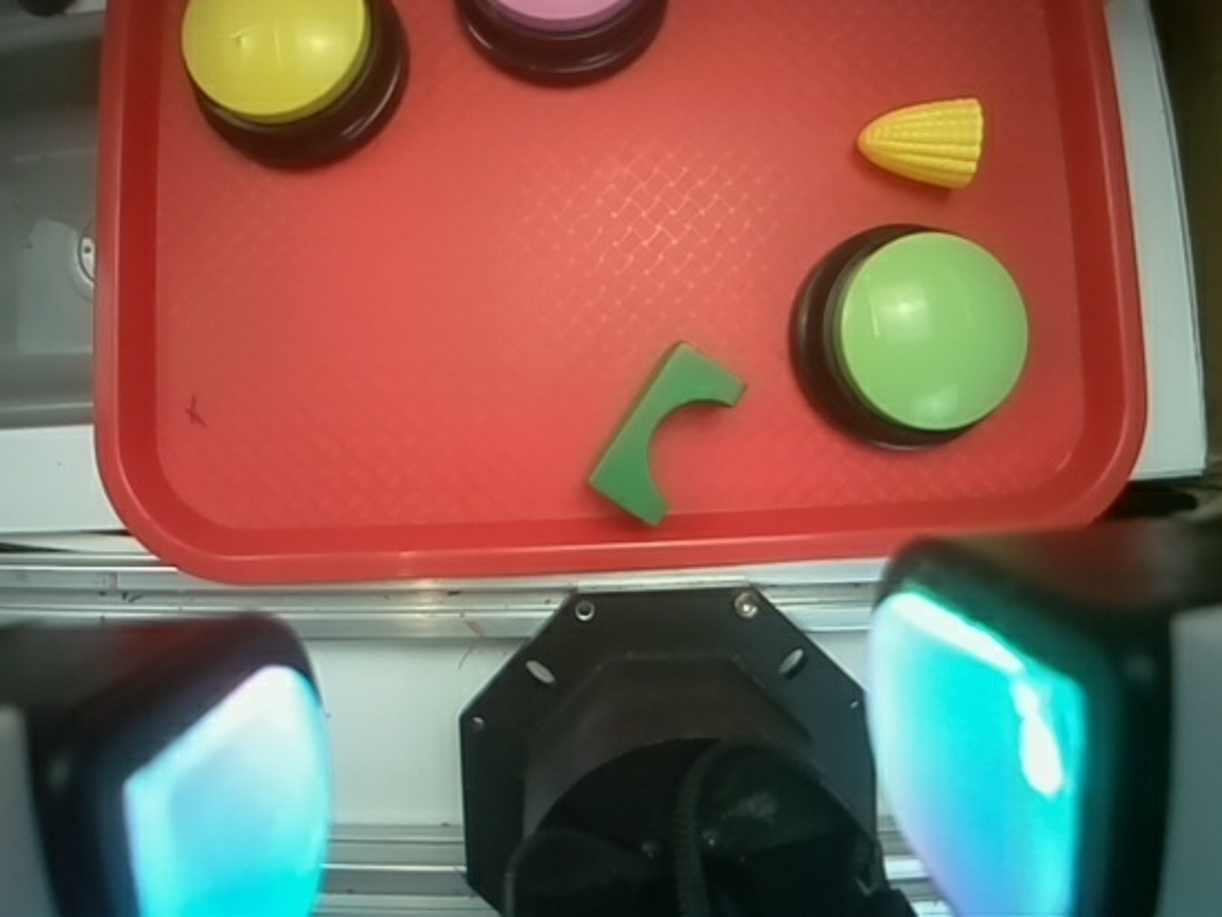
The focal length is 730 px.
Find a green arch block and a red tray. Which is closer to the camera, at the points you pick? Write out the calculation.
Green arch block: pixel (638, 433), depth ≈ 26.8 cm
Red tray: pixel (443, 295), depth ≈ 30.0 cm
Comparison: 26.8 < 30.0
Answer: green arch block
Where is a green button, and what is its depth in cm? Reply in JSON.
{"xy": [930, 328], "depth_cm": 26.4}
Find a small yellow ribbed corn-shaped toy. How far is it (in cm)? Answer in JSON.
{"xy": [926, 140], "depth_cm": 28.7}
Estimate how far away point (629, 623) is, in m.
0.281
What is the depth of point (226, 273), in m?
0.298
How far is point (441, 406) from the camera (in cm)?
29.7
